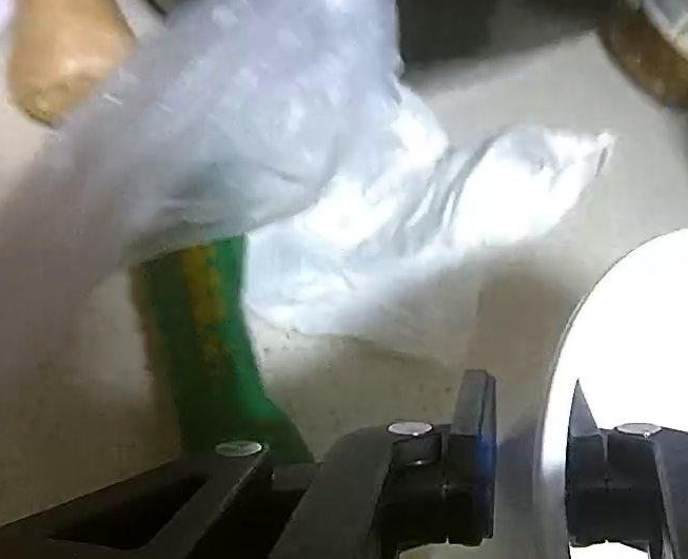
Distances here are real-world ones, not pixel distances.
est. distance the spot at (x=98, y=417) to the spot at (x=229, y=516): 11.2 centimeters
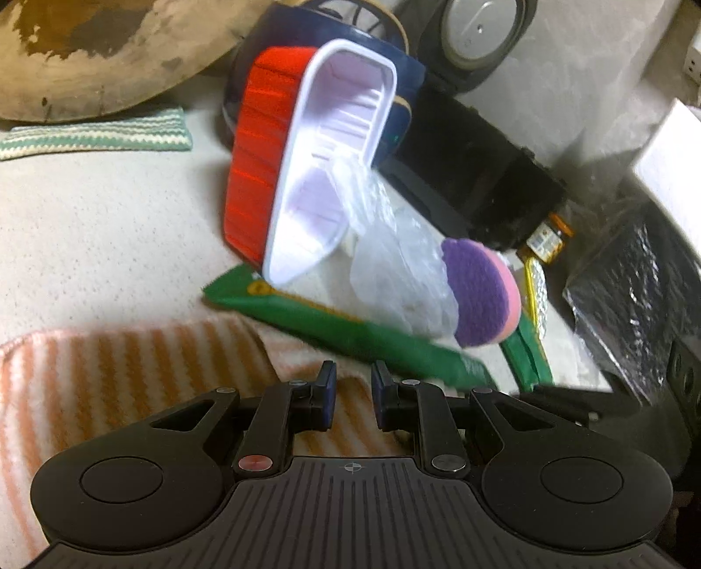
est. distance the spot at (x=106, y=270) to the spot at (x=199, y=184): 13.7 centimeters
